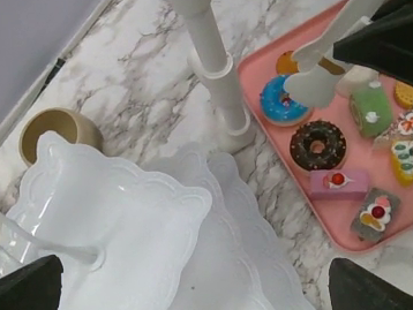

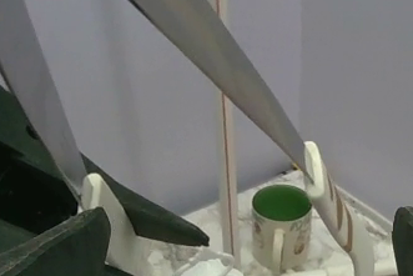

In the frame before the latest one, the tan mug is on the left.
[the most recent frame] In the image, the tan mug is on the right.
